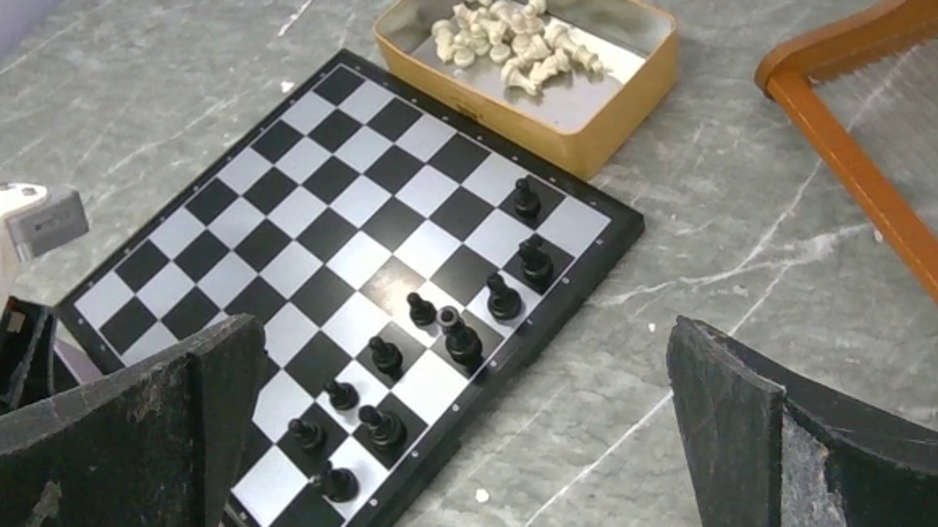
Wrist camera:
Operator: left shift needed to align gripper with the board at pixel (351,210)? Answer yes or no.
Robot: yes
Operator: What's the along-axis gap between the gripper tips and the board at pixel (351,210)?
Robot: 0.234 m
